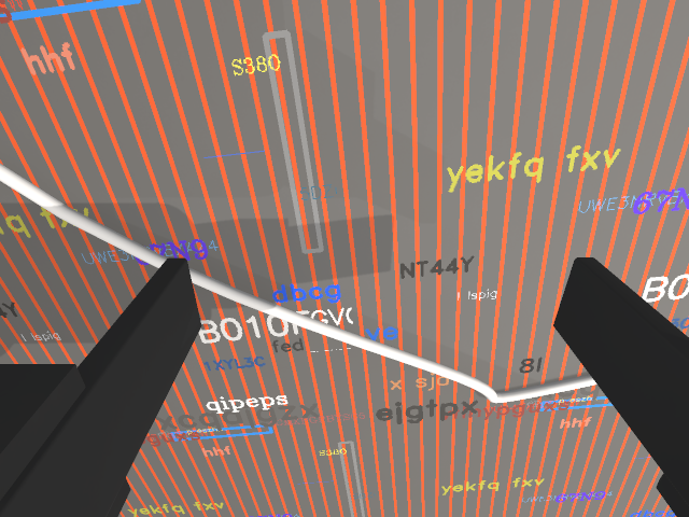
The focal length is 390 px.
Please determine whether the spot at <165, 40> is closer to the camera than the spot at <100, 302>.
yes

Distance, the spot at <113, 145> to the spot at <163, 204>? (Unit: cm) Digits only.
2.4

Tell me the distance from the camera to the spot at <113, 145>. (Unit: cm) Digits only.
13.1

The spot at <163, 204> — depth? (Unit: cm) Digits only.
14.1

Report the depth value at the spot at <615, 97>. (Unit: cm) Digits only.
12.5

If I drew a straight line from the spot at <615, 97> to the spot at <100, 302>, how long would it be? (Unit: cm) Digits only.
20.4

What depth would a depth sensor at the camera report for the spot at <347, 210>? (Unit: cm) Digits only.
14.3

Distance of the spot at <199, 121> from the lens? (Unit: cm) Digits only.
12.7

